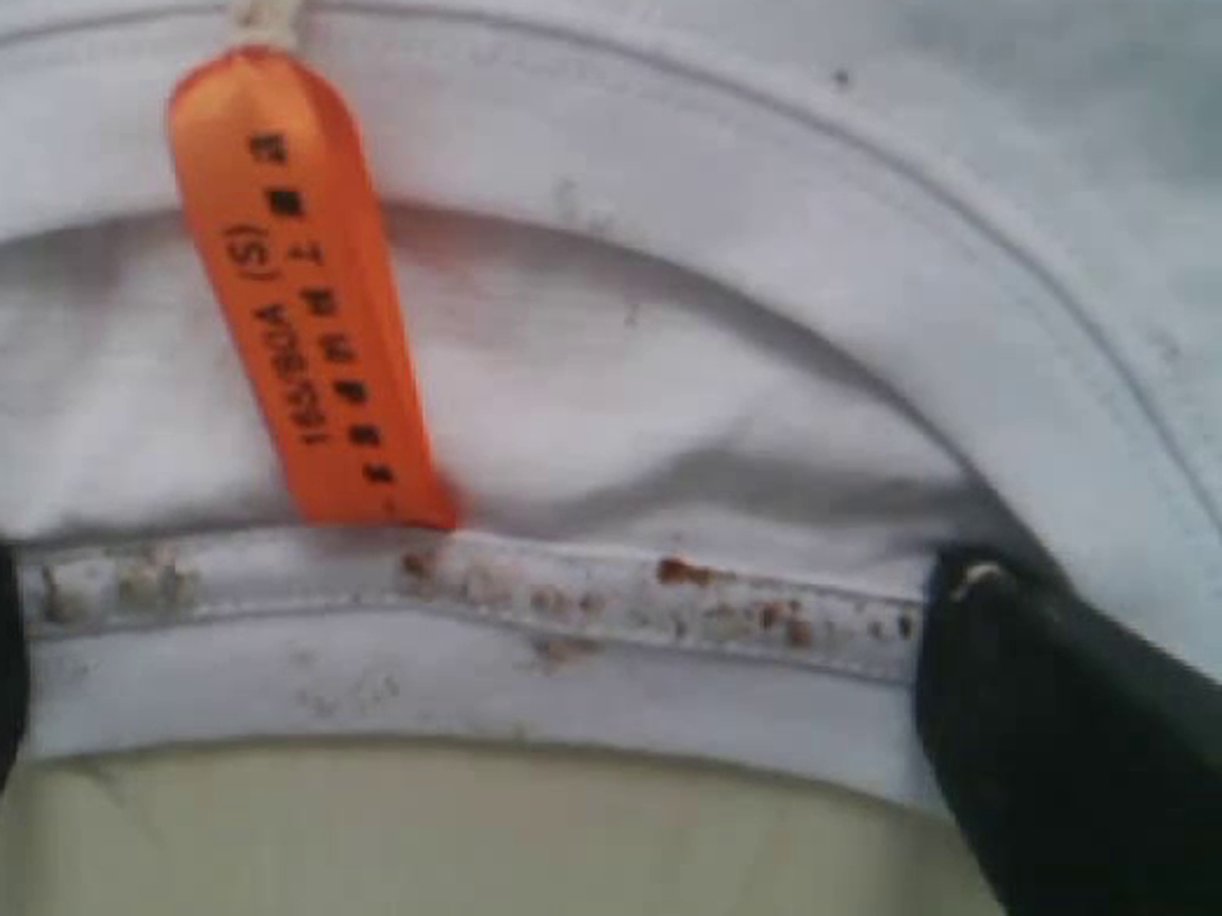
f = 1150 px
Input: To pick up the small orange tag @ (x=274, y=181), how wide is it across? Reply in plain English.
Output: I'd say 14 mm.
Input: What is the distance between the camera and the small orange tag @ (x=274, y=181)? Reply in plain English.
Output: It's roughly 86 mm from the lens.
